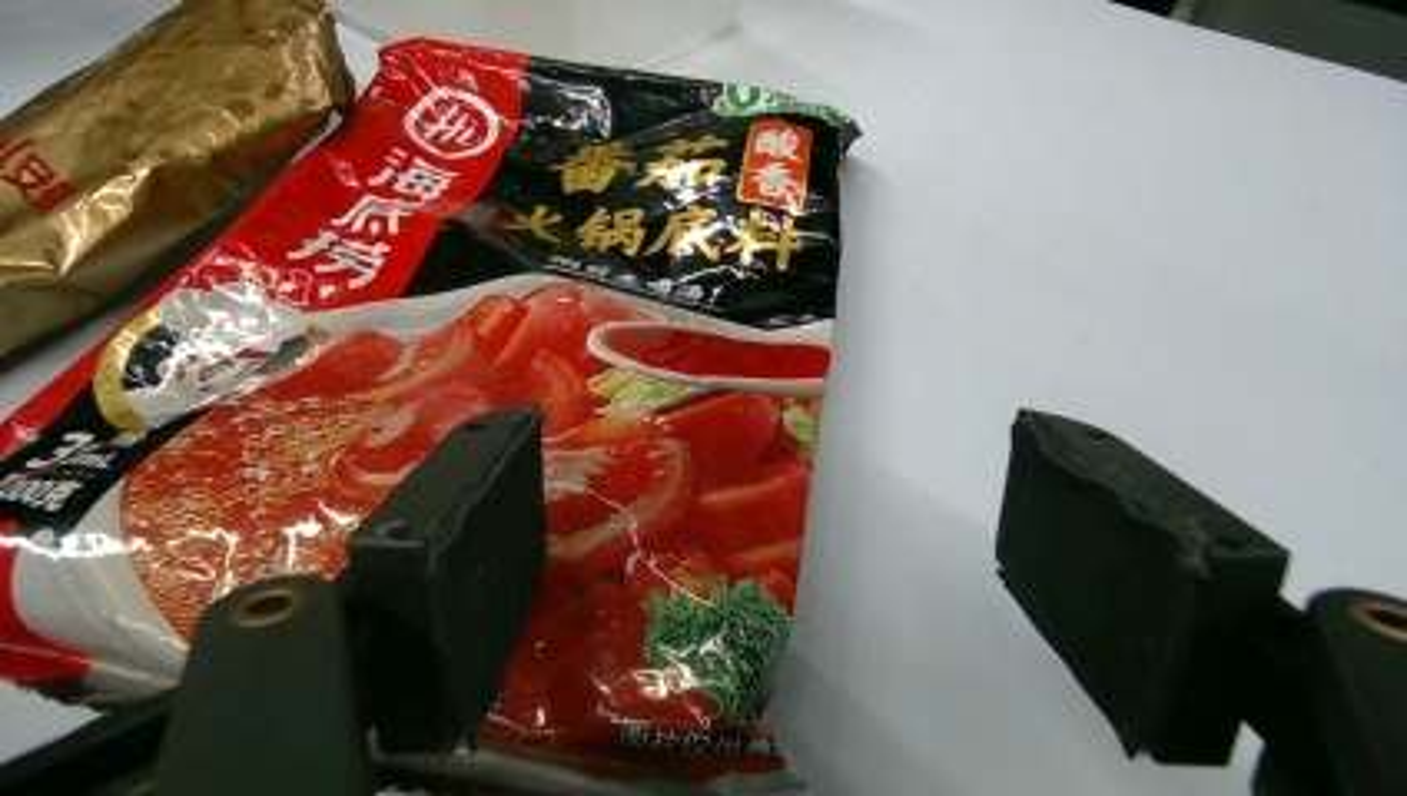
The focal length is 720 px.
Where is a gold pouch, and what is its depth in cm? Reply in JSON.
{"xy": [147, 137], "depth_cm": 17.0}
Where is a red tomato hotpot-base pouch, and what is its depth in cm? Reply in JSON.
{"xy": [549, 333], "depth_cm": 14.1}
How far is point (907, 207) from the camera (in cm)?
23.1
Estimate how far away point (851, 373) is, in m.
0.183
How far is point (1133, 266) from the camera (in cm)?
21.5
